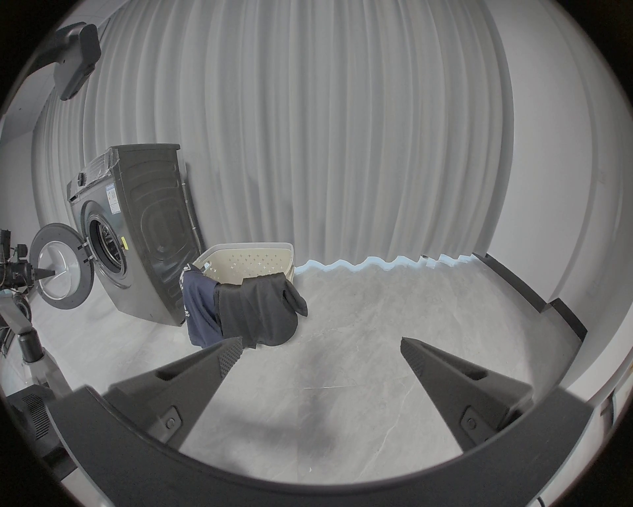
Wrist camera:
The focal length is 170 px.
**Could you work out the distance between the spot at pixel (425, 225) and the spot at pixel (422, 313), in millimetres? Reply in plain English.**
Measured in 3D, the distance from the spot at pixel (425, 225) to the spot at pixel (422, 313) is 587 mm.

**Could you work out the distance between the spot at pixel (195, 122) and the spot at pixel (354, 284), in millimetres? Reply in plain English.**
Measured in 3D, the distance from the spot at pixel (195, 122) to the spot at pixel (354, 284) is 1350 mm.

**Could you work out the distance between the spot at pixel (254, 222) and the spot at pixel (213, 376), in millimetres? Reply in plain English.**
Measured in 3D, the distance from the spot at pixel (254, 222) to the spot at pixel (213, 376) is 1078 mm.

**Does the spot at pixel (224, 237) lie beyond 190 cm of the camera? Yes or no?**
no

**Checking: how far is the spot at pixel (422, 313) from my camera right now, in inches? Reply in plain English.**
The distance between the lens and the spot at pixel (422, 313) is 30.7 in.

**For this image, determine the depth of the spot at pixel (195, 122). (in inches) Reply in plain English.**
The camera is separated from the spot at pixel (195, 122) by 27.7 in.

